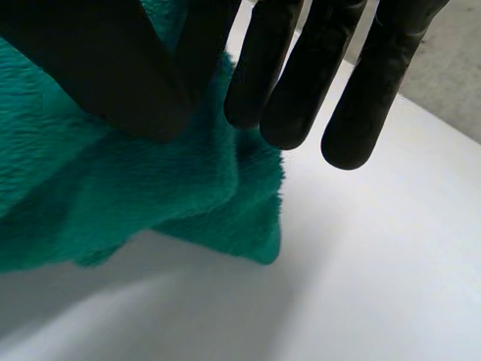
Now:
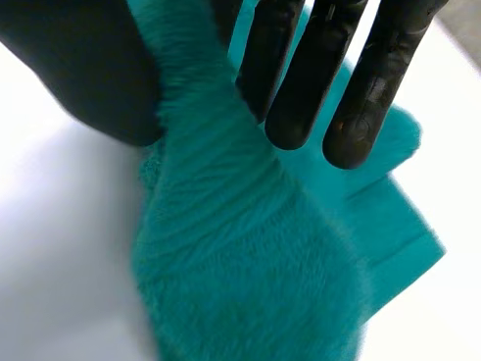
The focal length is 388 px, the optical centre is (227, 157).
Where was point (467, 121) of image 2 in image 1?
[333, 99]
